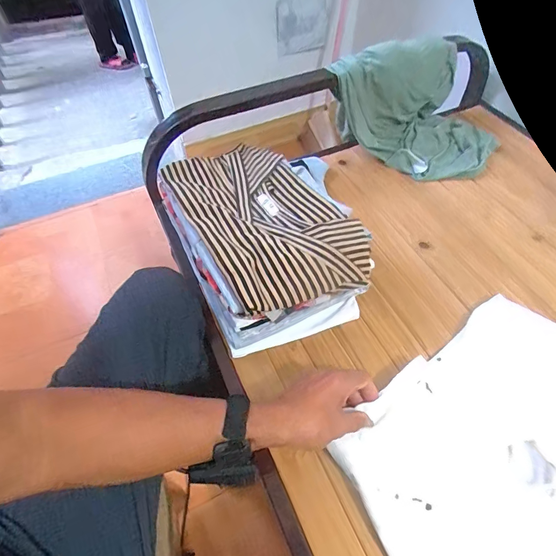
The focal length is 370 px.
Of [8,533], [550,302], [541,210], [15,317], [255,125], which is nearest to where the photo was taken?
[8,533]

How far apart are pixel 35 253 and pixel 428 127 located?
112.2 centimetres

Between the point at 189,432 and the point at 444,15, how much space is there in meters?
1.791

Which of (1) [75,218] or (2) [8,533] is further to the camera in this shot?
(1) [75,218]

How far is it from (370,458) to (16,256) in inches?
45.06

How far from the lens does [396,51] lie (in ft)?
2.288

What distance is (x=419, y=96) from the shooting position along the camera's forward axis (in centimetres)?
75.7

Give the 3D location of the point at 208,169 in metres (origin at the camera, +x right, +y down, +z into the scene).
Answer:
(-0.116, -0.180, 0.608)

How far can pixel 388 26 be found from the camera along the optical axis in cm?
140.1

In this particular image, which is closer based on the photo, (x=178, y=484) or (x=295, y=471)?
(x=295, y=471)

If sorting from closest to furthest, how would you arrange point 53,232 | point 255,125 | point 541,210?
point 541,210 → point 53,232 → point 255,125

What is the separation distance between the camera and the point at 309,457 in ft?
1.405

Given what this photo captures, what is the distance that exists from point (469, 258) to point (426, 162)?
0.234m

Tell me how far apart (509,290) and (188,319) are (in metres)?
0.487

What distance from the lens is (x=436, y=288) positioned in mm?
564

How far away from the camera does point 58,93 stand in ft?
7.625

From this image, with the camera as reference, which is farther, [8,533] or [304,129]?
[304,129]

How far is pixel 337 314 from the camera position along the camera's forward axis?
53.5 cm

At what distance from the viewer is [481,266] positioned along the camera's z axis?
0.590m

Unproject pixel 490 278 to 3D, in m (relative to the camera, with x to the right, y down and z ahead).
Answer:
(0.336, 0.000, 0.579)

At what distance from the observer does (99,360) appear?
0.441m

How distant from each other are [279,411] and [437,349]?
0.263 metres

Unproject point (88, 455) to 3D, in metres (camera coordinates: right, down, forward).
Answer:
(-0.155, 0.146, 0.301)
